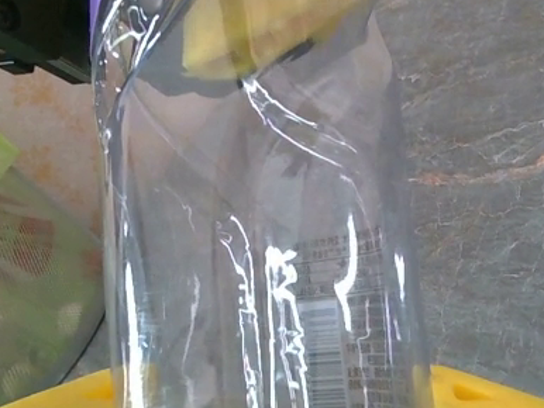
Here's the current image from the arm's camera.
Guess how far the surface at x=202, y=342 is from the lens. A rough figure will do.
70 mm.
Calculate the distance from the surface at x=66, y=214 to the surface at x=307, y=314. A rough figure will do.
536 mm.
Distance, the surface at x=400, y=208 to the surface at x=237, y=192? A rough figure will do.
24 mm.
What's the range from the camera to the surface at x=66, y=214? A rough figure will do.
560 mm.
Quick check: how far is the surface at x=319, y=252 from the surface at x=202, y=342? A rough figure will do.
18 mm.
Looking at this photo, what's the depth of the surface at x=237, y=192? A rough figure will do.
74 mm.
